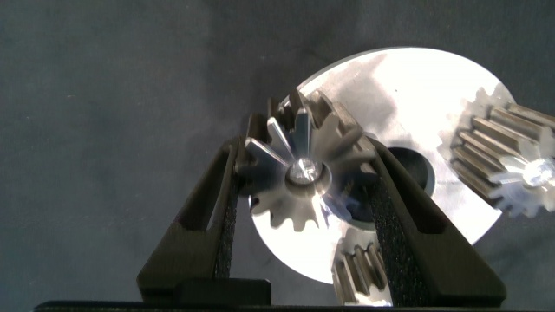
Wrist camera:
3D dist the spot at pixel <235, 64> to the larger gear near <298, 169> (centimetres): 5.3
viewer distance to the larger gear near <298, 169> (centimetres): 9.9
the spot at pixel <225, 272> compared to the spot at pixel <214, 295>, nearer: spot at pixel <214, 295>
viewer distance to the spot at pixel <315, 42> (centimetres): 11.5
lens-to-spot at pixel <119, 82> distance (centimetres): 11.8
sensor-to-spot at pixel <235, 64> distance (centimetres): 11.7
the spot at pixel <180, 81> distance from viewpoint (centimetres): 11.9
